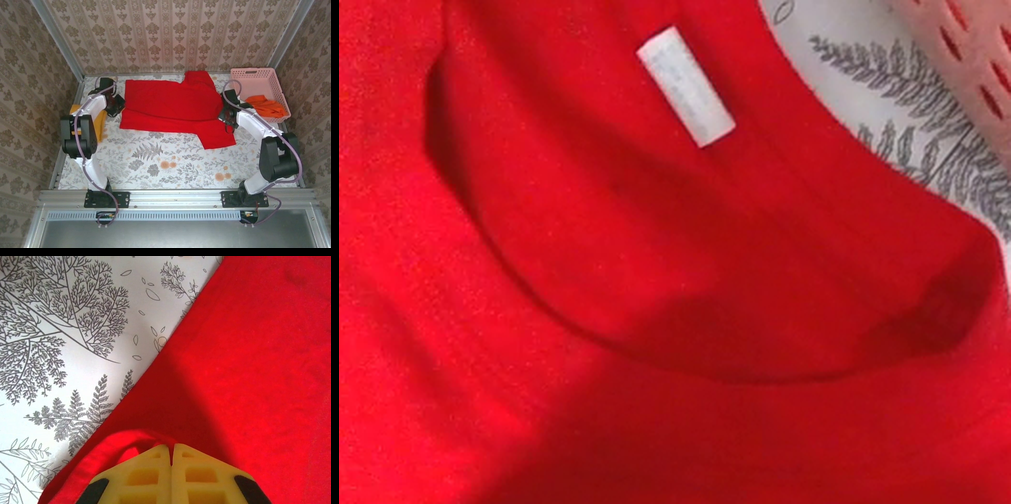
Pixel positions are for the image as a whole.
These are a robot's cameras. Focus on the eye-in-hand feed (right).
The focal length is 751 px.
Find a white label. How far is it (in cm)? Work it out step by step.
Pixel: (688, 85)
Opposite edges: (654, 36), (717, 138)
Size in pixels = sqrt((717 - 654)^2 + (138 - 36)^2) = 120 px
Actual size: about 2.8 cm
Distance = focal length * actual size / size in pixels = 751 * 2.8 / 120 = 17.5 cm
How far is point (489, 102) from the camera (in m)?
0.180
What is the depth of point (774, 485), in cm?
17.2
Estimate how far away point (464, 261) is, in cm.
18.2
